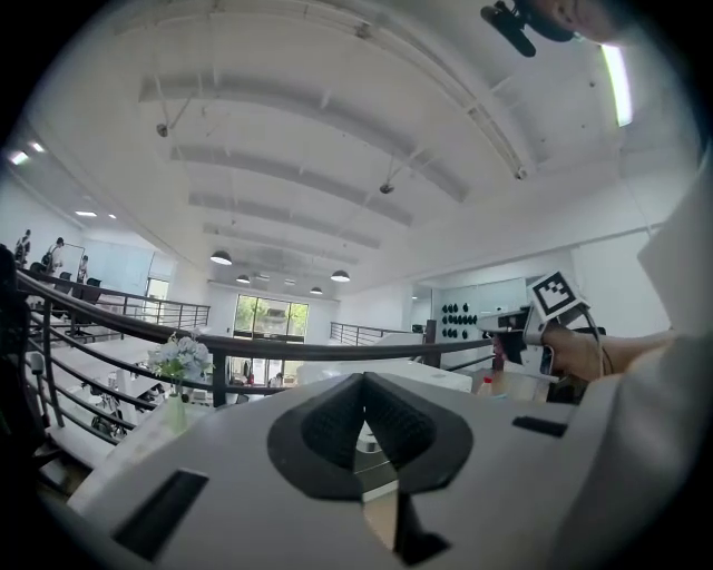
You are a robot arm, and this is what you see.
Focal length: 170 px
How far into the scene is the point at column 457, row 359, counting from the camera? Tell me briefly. The camera is 13 feet from the point at column 457, row 359.
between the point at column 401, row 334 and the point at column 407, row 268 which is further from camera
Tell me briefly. The point at column 407, row 268 is the farther one.
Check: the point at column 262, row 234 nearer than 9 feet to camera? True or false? False.
